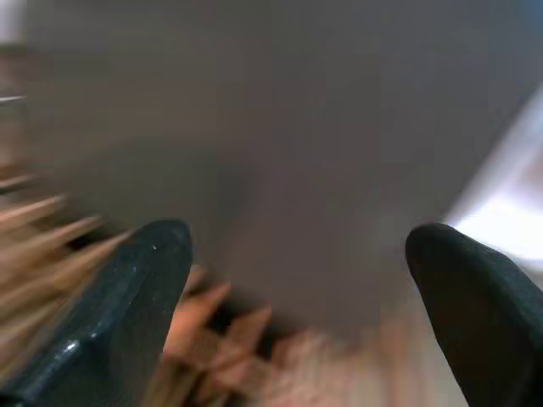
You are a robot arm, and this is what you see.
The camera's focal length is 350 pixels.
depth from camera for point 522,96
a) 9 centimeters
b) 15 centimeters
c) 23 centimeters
c
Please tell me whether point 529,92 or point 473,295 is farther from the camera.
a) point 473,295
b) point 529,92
b
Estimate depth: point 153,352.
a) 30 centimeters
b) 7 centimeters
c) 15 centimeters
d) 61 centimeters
b
